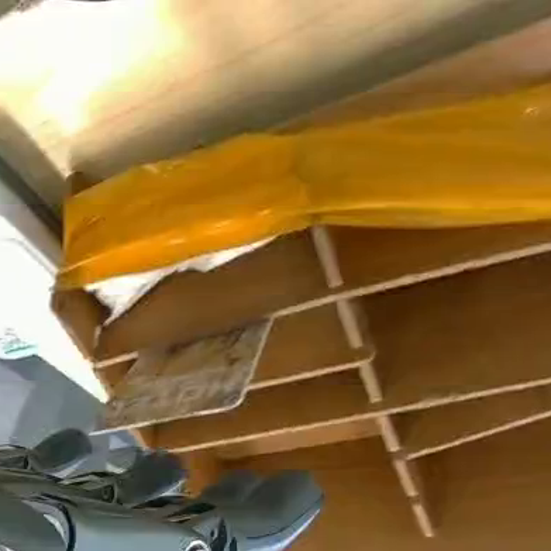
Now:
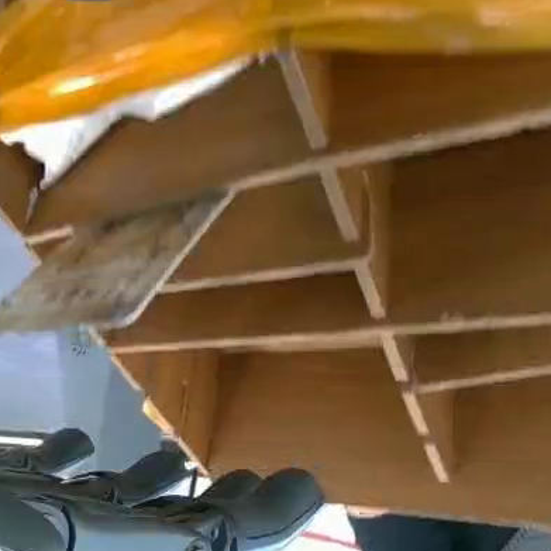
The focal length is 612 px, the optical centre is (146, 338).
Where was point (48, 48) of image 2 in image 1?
[124, 224]
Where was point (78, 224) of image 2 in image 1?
[145, 349]
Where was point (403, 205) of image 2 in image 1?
[378, 325]
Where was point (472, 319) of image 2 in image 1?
[443, 397]
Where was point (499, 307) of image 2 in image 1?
[461, 388]
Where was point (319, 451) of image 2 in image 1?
[323, 531]
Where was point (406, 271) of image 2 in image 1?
[390, 370]
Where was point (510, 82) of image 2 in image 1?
[454, 244]
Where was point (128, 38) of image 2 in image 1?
[197, 218]
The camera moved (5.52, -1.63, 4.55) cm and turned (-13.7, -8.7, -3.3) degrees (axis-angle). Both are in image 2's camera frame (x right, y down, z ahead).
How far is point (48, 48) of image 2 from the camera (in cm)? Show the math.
Same point in image 1: (124, 224)
Lens distortion: small
With the camera's turn undone = (124, 224) rotated by (13.7, 8.7, 3.3) degrees = (231, 62)
Disparity in x = 231 - 48 = 183 px
Pixels from centre = 231 - 146 = 85 px
Depth = (focal length * move right - pixels from centre * move ahead) / disparity = (612 * 5.52 - 85 * 4.55) / 183 = (3378.24 - 386.75) / 183 = 2991.49 / 183 = 16.3 cm
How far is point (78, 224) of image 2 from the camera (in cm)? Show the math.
Same point in image 1: (145, 349)
Lens distortion: small
With the camera's turn undone = (145, 349) rotated by (13.7, 8.7, 3.3) degrees = (244, 202)
Disparity in x = 244 - 78 = 166 px
Pixels from centre = 244 - 146 = 98 px
Depth = (focal length * move right - pixels from centre * move ahead) / disparity = (612 * 5.52 - 98 * 4.55) / 166 = (3378.24 - 445.9) / 166 = 2932.34 / 166 = 17.7 cm
